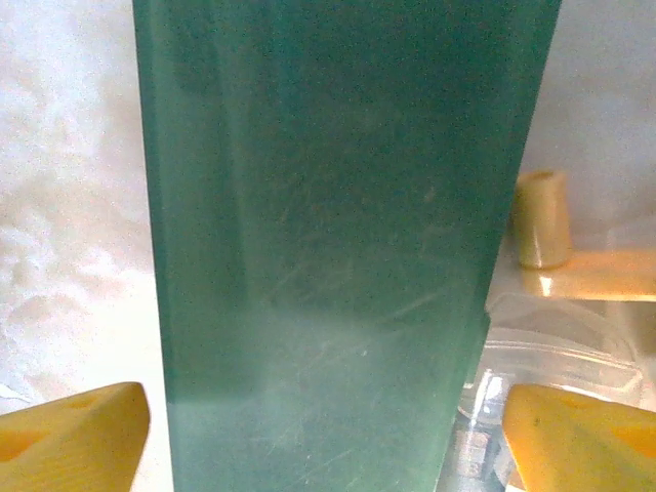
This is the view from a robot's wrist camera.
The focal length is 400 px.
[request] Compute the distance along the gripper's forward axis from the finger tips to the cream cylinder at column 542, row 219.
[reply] 1.3cm.
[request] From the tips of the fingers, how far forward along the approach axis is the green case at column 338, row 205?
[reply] 0.6cm.
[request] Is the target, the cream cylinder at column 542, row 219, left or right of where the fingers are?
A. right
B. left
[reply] A.
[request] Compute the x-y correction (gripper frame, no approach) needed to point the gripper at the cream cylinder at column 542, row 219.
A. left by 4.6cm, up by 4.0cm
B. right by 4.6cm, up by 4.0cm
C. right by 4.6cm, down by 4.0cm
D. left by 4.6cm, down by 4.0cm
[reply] B.
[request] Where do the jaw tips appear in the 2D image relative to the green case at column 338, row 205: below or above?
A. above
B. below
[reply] B.
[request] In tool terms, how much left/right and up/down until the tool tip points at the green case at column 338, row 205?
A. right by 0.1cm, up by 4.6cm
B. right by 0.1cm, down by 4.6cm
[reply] A.
